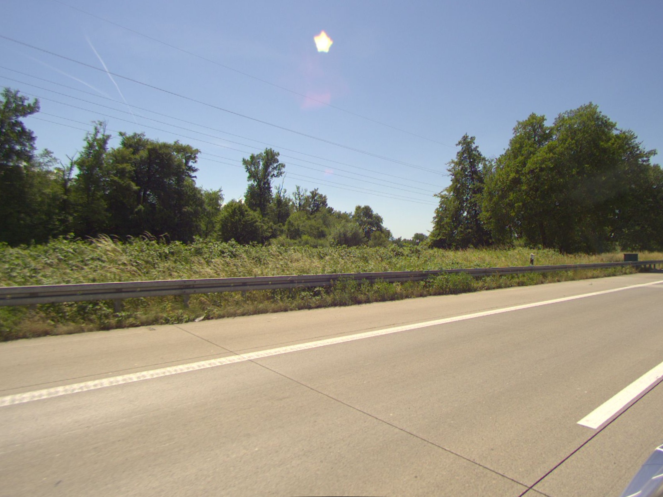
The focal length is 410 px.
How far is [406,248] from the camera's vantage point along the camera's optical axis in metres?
18.3

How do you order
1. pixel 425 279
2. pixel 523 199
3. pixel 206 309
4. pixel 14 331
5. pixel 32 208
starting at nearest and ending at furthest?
pixel 14 331
pixel 206 309
pixel 425 279
pixel 523 199
pixel 32 208

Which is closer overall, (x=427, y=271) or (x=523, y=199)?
(x=427, y=271)

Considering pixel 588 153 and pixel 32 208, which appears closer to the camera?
pixel 588 153

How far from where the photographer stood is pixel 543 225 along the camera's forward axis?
33444 millimetres

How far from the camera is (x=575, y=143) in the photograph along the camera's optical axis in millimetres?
32024

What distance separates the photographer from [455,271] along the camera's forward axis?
1415cm

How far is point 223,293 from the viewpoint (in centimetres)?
985

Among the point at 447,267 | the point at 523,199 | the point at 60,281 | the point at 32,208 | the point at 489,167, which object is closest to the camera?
the point at 60,281

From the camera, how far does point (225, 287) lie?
9.30 meters

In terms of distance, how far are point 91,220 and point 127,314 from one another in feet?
254

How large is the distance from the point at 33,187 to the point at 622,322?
8474cm

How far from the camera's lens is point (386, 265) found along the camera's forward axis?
46.2 feet

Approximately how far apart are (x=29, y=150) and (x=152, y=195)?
67.5 ft

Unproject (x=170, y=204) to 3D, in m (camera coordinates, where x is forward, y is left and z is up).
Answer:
(79.45, 30.89, 8.10)

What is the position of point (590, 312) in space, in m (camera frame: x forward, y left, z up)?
(9.11, -5.80, -1.38)

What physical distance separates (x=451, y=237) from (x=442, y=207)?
4.88 m

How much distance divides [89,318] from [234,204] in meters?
74.3

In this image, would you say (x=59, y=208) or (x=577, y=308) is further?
(x=59, y=208)

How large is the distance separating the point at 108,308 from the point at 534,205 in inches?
1399

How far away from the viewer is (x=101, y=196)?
7890cm

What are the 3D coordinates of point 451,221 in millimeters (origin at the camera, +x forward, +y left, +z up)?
(48134, -14086, 3060)

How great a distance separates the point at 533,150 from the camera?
34.4 m
